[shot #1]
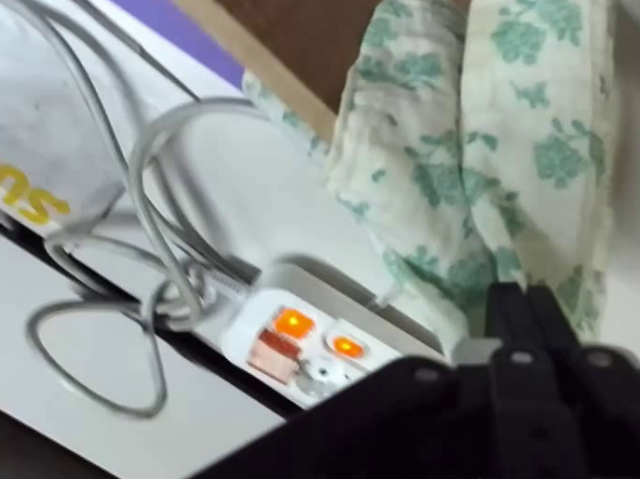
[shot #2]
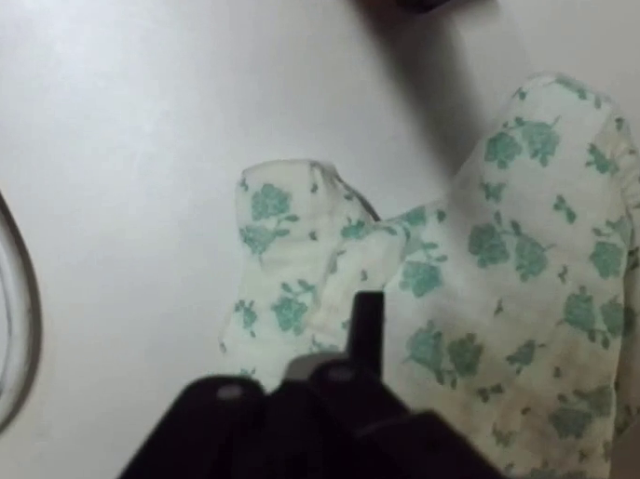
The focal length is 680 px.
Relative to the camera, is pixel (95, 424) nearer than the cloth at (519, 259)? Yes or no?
No.

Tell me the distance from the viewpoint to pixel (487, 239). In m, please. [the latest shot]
0.222 m.

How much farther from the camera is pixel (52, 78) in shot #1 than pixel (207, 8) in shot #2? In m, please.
0.197 m.

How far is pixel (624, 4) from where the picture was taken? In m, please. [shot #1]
0.382 m.

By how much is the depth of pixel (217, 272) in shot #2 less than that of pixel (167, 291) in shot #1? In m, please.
0.247 m.

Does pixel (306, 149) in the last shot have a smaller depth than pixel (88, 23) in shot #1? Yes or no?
Yes.

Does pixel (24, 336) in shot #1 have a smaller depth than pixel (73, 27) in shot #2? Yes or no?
No.

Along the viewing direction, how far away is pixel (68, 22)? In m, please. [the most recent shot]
0.257 m.

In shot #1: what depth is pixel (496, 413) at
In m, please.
0.099 m.

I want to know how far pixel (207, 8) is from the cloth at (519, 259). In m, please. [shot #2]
0.142 m.

